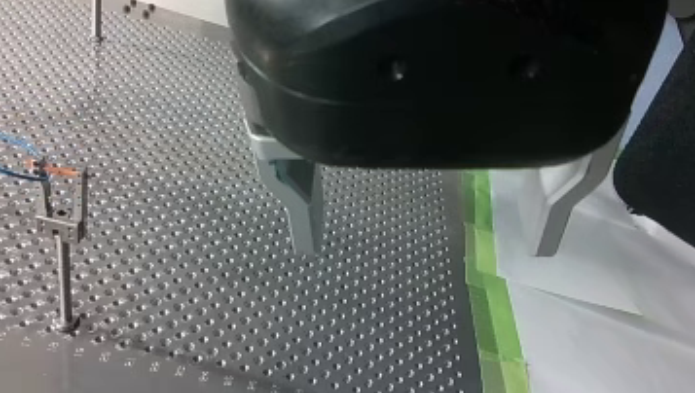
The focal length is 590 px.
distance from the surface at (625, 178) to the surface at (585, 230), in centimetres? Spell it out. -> twenty centimetres
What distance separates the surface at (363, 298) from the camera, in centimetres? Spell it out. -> sixty-one centimetres
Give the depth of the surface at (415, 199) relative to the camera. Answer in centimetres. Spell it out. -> seventy-eight centimetres
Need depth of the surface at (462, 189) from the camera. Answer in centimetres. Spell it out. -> eighty-three centimetres
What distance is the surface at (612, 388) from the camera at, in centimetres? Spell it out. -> sixty-one centimetres
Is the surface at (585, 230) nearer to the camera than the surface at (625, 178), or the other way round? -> the surface at (585, 230)
